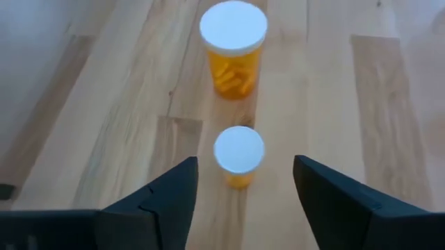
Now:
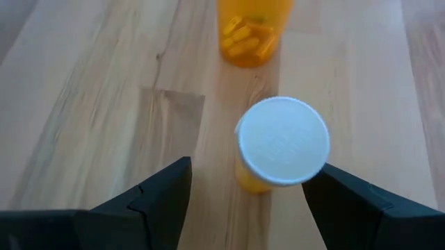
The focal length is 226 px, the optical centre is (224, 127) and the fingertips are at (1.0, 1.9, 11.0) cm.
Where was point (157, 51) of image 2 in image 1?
[169, 89]
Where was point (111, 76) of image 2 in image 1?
[138, 108]
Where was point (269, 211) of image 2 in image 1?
[245, 200]
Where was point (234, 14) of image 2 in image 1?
[223, 62]
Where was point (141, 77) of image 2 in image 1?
[158, 108]
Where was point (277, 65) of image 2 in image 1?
[255, 97]
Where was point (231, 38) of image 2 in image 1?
[221, 79]
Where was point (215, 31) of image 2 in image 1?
[210, 75]
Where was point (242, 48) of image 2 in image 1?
[229, 86]
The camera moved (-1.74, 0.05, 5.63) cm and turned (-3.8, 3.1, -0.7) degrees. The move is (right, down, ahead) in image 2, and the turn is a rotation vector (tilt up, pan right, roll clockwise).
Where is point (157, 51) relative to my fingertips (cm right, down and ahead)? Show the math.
Match in image 1: (169, 89)
Lens distortion: small
With the camera's turn undone = (169, 89) rotated by (3.8, -3.1, 0.7) degrees = (156, 72)
Parallax in y = 72 - 51 = 21 px
Pixels from centre = 72 - 127 = -55 px
Depth = (focal length * move down - pixels from centre * move ahead) / parallax = (226 * 0.05 - (-55) * 5.63) / 21 = (11.3 - (-309.65)) / 21 = 320.95 / 21 = 15.3 cm
Right of the camera = (x - centre x) * depth / focal length = (157 - 224) * 15.3 / 226 = -4.5 cm
Down from the camera = (y - centre y) * depth / focal length = (51 - 127) * 15.3 / 226 = -5.1 cm
From the fingertips = (right, down, depth) - fingertips = (-4.5, -5.1, 15.3) - (1.0, 1.9, 11.0) = (-5.5, -7.0, 4.3) cm
Between the fingers? no
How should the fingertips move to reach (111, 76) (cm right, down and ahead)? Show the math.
Match in image 1: (138, 108)
Lens distortion: small
With the camera's turn undone = (138, 108) rotated by (3.8, -3.1, 0.7) degrees = (123, 91)
Parallax in y = 91 - 76 = 15 px
Pixels from centre = 91 - 127 = -36 px
Depth = (focal length * move down - pixels from centre * move ahead) / parallax = (226 * 0.05 - (-36) * 5.63) / 15 = (11.3 - (-202.68)) / 15 = 213.98 / 15 = 14.3 cm
Right of the camera = (x - centre x) * depth / focal length = (111 - 224) * 14.3 / 226 = -7.2 cm
Down from the camera = (y - centre y) * depth / focal length = (76 - 127) * 14.3 / 226 = -3.2 cm
From the fingertips = (right, down, depth) - fingertips = (-7.2, -3.2, 14.3) - (1.0, 1.9, 11.0) = (-8.2, -5.1, 3.3) cm
Between the fingers? no
